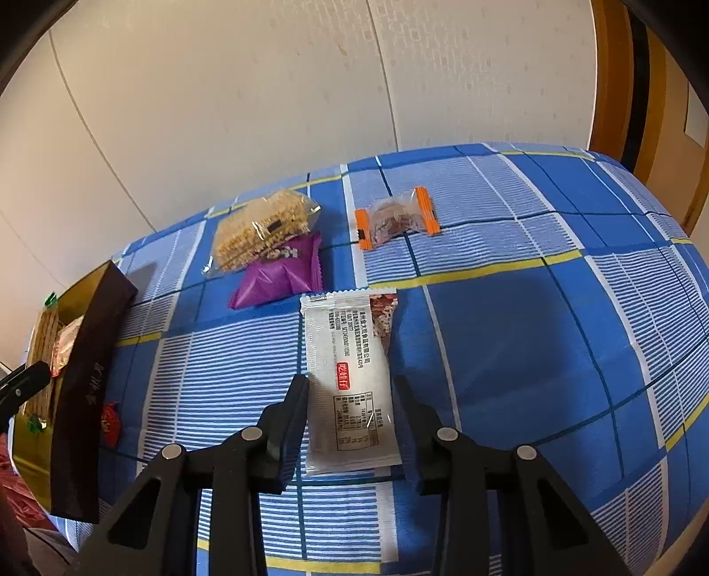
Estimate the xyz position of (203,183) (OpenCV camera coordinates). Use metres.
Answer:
(-0.198, -0.172, 0.307)

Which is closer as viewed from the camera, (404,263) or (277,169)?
(404,263)

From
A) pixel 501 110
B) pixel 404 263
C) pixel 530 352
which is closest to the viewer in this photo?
pixel 530 352

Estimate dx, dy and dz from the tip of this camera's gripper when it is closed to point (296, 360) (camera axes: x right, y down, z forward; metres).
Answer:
(-0.031, -0.006, 0.024)

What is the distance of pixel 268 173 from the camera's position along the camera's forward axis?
31.4 centimetres

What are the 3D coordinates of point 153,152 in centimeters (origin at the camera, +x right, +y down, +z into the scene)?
(-26.0, -20.9, 24.9)

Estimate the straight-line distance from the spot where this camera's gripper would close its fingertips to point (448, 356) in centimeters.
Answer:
5.3

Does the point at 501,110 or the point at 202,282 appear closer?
the point at 202,282

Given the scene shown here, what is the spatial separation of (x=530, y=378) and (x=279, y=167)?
34.4 cm

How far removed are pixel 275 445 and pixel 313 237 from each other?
142 mm

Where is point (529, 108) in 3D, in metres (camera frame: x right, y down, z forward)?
(0.253, -0.279, 0.237)

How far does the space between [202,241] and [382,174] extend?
20.2 cm

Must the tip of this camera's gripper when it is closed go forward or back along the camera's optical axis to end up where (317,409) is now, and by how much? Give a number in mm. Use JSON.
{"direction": "back", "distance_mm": 21}

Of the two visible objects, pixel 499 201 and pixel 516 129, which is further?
pixel 516 129

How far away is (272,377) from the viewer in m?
0.15

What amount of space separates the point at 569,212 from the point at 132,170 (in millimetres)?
521

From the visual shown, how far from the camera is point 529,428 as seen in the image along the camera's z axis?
0.332 ft

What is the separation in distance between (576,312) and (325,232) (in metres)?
0.19

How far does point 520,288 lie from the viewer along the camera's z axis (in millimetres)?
145

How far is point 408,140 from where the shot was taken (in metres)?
0.29

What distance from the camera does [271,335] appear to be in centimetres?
16.8

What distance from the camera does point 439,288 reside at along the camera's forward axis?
0.16 metres

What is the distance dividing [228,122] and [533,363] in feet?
1.22

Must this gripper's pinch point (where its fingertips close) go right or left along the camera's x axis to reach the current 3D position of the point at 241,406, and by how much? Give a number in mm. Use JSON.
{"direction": "left", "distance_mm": 64}

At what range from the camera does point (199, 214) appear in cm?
30.1

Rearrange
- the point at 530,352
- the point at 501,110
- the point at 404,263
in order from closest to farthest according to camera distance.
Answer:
the point at 530,352 < the point at 404,263 < the point at 501,110

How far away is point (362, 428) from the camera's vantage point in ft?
0.34
